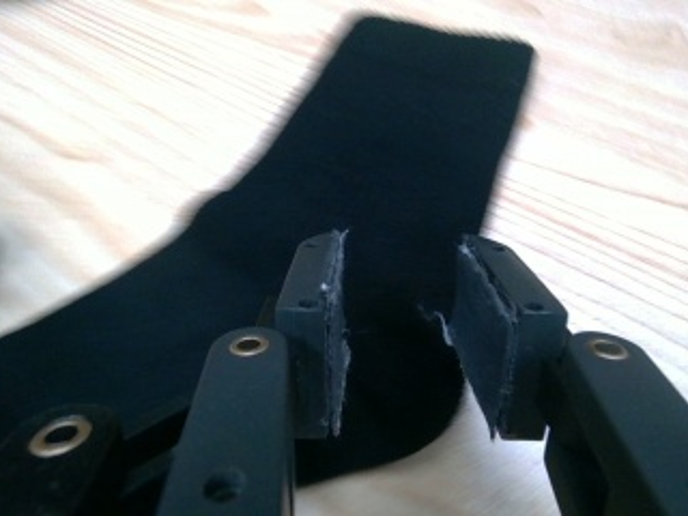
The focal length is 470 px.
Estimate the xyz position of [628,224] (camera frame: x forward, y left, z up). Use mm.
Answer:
(133, -84, 10)

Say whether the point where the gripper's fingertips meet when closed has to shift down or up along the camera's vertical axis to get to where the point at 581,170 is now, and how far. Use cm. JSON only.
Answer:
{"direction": "up", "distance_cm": 3.4}

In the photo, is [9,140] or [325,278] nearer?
[325,278]

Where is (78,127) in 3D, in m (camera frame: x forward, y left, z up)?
(0.166, 0.093, 0.046)

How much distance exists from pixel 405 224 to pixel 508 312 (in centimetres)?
5.2

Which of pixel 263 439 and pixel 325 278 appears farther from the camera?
pixel 325 278

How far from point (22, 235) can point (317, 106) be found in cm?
10.1

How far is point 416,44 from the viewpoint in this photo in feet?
0.575

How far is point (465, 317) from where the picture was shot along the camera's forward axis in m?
0.093

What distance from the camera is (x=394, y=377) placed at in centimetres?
9.7

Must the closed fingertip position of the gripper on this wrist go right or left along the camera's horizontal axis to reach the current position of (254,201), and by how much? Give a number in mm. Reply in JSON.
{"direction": "left", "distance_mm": 38}

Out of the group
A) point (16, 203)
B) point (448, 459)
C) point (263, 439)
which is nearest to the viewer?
point (263, 439)

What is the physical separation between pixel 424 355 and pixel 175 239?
0.077 metres

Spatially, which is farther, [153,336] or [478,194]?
[478,194]

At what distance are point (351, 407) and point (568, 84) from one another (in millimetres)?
138

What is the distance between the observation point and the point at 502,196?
13.9 cm

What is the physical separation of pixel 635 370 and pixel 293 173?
0.337 feet

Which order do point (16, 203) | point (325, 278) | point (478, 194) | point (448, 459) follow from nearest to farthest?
point (325, 278), point (448, 459), point (478, 194), point (16, 203)

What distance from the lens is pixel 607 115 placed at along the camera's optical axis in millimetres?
154

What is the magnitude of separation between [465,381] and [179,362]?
6.1 cm

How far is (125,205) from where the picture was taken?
0.149m

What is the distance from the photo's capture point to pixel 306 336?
7.6 centimetres

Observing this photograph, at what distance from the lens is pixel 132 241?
0.142 meters

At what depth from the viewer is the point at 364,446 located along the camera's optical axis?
0.302ft

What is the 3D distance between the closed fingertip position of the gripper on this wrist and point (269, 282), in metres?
0.031

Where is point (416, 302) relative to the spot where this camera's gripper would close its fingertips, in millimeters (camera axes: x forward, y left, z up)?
(-8, -3, -3)

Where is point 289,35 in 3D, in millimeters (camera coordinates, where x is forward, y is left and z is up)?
(184, 21, 88)
